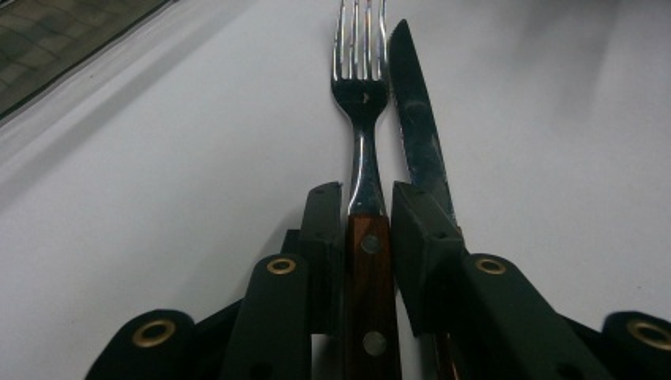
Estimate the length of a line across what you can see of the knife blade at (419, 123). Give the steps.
Physical size ≈ 1.4 cm
Edges: (400, 128), (434, 120)
Size in the image = √((434 − 400)² + (128 − 120)²) = 35 px
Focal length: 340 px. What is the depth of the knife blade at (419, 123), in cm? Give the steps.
Depth = focal length × physical size ÷ size in the image = 340 × 1.4 ÷ 35 = 13.6 cm
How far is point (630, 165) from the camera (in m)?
0.131
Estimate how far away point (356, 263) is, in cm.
8.4
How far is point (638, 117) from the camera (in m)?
0.143
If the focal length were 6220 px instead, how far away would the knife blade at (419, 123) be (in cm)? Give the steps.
Depth = focal length × physical size ÷ size in the image = 6220 × 1.4 ÷ 35 = 248.8 cm
